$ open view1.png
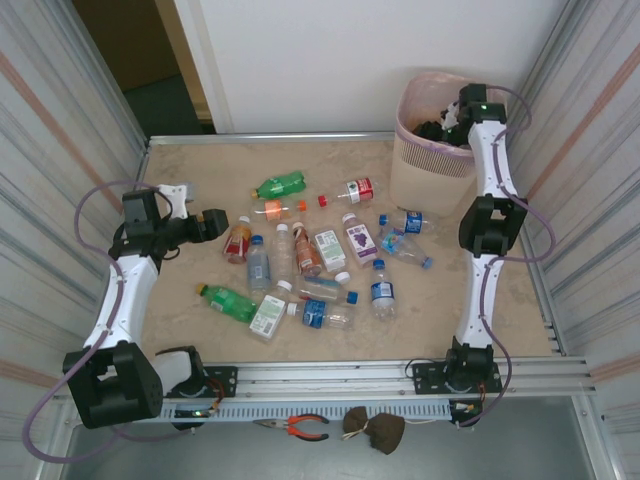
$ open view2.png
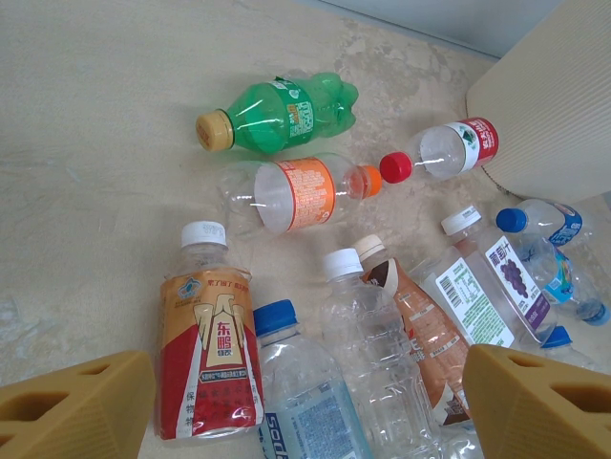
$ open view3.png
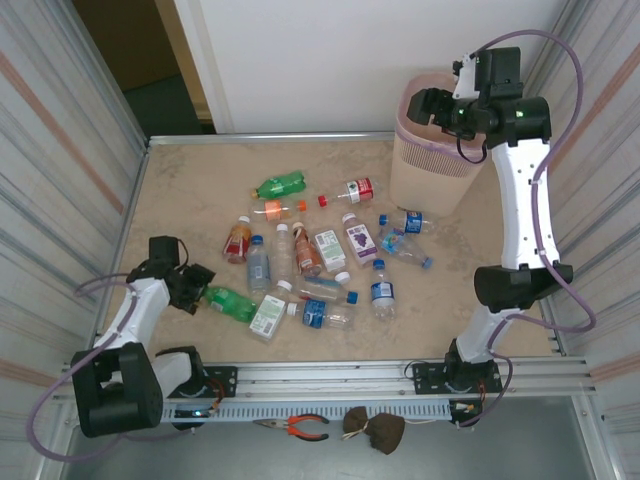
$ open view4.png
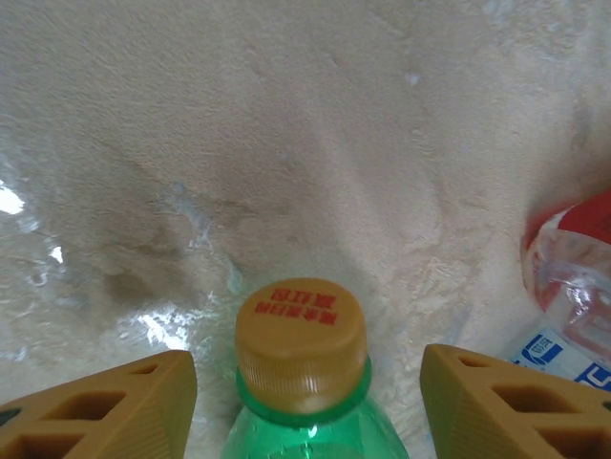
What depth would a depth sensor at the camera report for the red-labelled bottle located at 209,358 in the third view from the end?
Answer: 205 millimetres
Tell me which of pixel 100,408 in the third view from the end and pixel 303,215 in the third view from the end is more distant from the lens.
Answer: pixel 303,215 in the third view from the end
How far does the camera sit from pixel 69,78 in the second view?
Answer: 292 millimetres
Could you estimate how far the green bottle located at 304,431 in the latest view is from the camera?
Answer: 81 millimetres
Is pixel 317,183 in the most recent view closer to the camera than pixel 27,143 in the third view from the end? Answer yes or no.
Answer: yes
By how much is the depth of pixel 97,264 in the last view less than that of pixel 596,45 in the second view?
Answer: 304 millimetres
